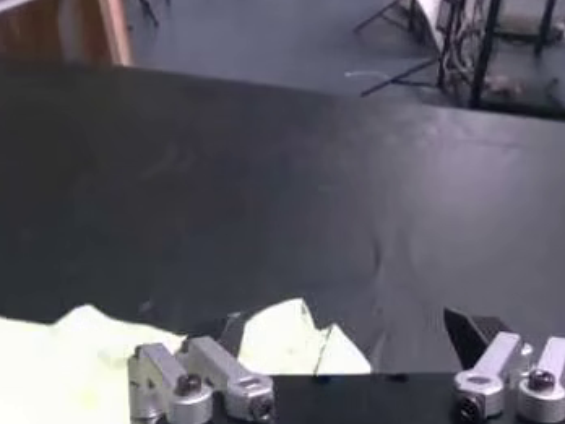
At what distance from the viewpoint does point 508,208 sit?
0.398 metres

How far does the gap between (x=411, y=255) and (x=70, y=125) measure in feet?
1.089

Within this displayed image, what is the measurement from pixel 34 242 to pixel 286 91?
295mm

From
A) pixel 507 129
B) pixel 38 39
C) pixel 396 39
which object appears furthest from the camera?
pixel 396 39

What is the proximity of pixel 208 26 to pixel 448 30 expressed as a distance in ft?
5.510

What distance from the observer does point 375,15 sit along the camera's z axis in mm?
3313

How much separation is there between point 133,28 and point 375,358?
3311 mm

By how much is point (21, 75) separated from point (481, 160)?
0.483 metres

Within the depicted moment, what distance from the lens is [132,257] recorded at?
0.356m

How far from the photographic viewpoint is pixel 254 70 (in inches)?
107.42

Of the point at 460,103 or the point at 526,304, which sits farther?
the point at 460,103

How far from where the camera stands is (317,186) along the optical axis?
1.382 ft

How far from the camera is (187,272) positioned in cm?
34.5

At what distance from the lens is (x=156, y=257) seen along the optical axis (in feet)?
1.169

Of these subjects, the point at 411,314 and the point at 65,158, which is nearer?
the point at 411,314

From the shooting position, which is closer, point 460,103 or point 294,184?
point 294,184

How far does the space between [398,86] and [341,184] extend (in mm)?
2241

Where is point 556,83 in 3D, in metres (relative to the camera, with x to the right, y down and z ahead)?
(1.401, -0.655, 2.615)

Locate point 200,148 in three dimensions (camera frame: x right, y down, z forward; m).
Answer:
(-0.070, -0.055, 0.468)

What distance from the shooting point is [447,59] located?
217.2 cm

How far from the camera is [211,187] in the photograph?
420mm

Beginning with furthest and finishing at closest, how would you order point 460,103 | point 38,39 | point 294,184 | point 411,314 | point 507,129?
point 460,103, point 38,39, point 507,129, point 294,184, point 411,314

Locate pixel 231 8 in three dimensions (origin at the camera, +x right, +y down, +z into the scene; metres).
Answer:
(-0.339, -1.368, 3.603)
